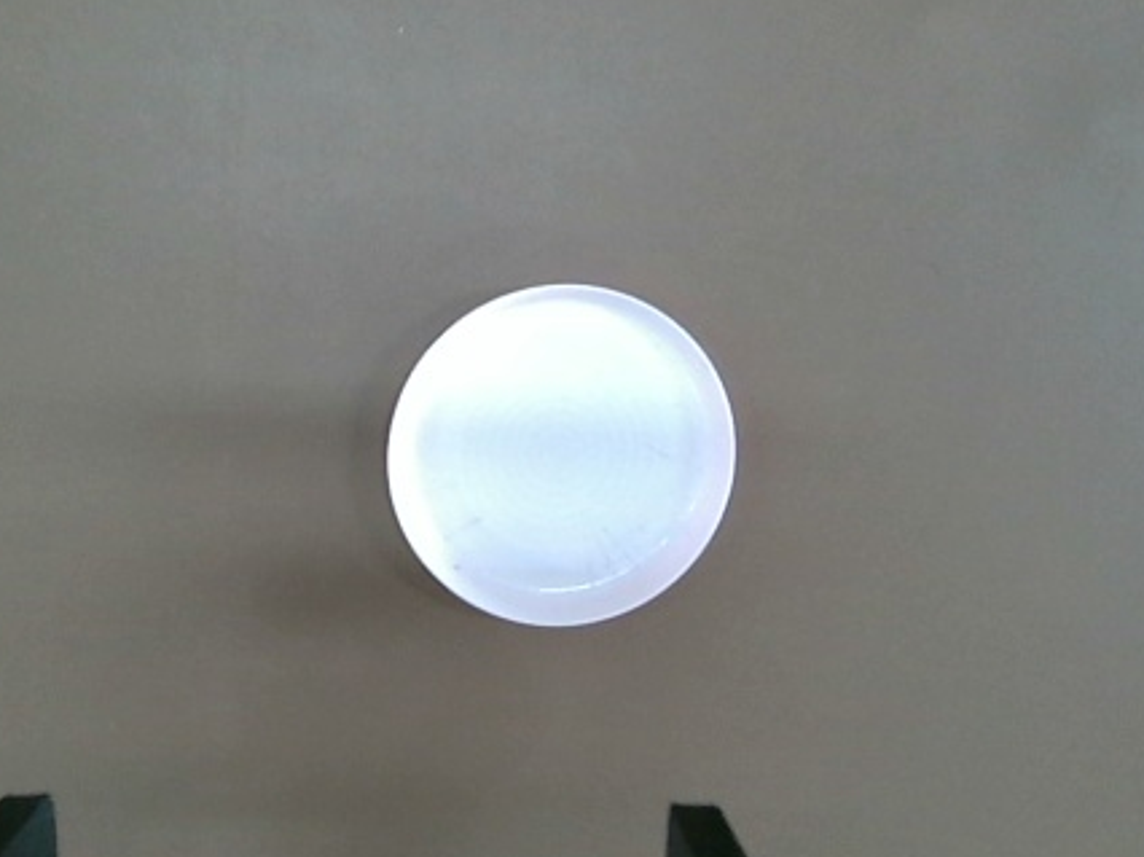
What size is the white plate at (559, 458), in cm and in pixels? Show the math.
Real size ≈ 18.4 cm
Edge pixels: (438, 578), (683, 333)
Size in the image = √((683 − 438)² + (578 − 333)²) = 346 px
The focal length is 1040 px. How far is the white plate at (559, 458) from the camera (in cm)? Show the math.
Distance from the camera = focal length × real size ÷ size in the image = 1040 × 18.4 ÷ 346 = 55.3 cm
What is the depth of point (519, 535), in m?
0.57
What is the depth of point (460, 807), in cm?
60.6
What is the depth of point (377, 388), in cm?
55.9
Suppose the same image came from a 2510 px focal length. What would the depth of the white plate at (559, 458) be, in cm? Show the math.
Distance from the camera = focal length × real size ÷ size in the image = 2510 × 18.4 ÷ 346 = 133.5 cm
